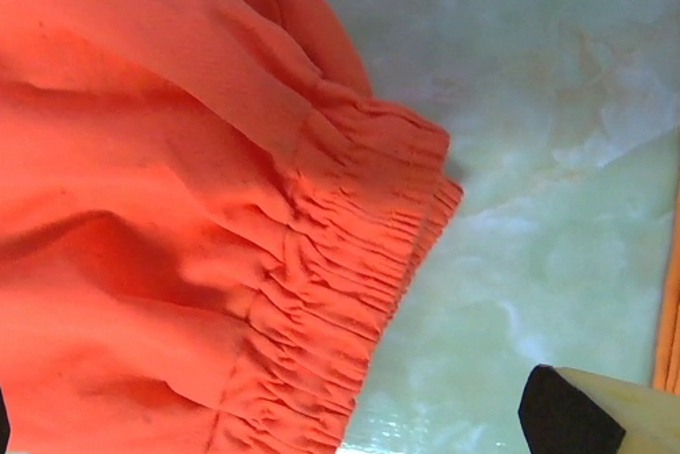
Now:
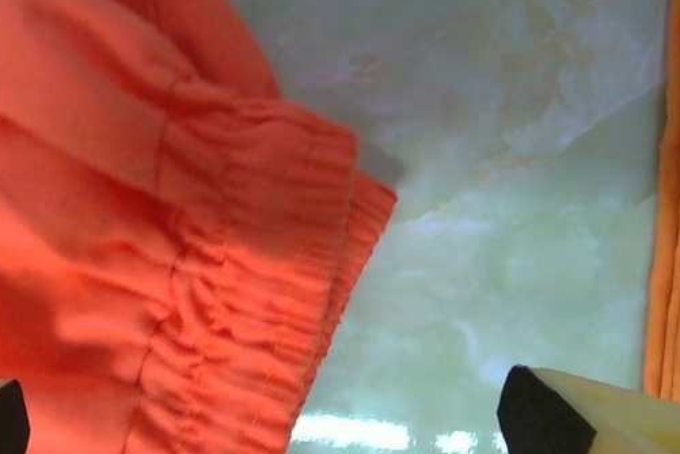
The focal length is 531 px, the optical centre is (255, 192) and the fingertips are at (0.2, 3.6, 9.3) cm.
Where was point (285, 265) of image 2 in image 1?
[380, 230]
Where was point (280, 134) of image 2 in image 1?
[394, 125]
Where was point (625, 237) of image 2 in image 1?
[646, 244]
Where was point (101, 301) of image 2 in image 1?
[222, 251]
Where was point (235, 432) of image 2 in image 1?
[325, 363]
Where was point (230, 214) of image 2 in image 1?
[341, 186]
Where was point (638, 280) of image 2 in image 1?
[655, 280]
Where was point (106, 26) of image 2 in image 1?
[266, 33]
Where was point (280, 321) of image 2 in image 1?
[369, 275]
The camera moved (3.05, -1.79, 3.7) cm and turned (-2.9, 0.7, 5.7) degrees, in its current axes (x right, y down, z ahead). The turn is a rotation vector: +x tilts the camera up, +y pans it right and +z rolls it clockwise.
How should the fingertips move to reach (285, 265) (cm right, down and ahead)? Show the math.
In image 1: (380, 230)
Lens distortion: small
With the camera's turn undone = (380, 230) rotated by (2.9, -0.7, -5.7) degrees = (375, 191)
Shift in x = 375 - 285 = 90 px
Pixels from centre = 375 - 255 = 120 px
Depth = (focal length * move right - pixels from centre * move ahead) / shift = (531 * 3.05 - 120 * 3.7) / 90 = (1619.55 - 444) / 90 = 1175.55 / 90 = 13.1 cm
Right of the camera = (x - centre x) * depth / focal length = (285 - 255) * 13.1 / 531 = 0.7 cm
Down from the camera = (y - centre y) * depth / focal length = (265 - 192) * 13.1 / 531 = 1.8 cm
Offset = (right, down, depth) - fingertips = (0.7, 1.8, 13.1) - (0.2, 3.6, 9.3) = (0.5, -1.8, 3.8) cm
Between the fingers? no
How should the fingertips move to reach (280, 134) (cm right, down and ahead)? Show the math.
In image 1: (394, 125)
Lens distortion: small
With the camera's turn undone = (394, 125) rotated by (2.9, -0.7, -5.7) degrees = (380, 85)
Shift in x = 380 - 280 = 100 px
Pixels from centre = 380 - 255 = 125 px
Depth = (focal length * move right - pixels from centre * move ahead) / shift = (531 * 3.05 - 125 * 3.7) / 100 = (1619.55 - 462.5) / 100 = 1157.05 / 100 = 11.6 cm
Right of the camera = (x - centre x) * depth / focal length = (280 - 255) * 11.6 / 531 = 0.5 cm
Down from the camera = (y - centre y) * depth / focal length = (134 - 192) * 11.6 / 531 = -1.3 cm
Offset = (right, down, depth) - fingertips = (0.5, -1.3, 11.6) - (0.2, 3.6, 9.3) = (0.3, -4.9, 2.3) cm
Between the fingers? no
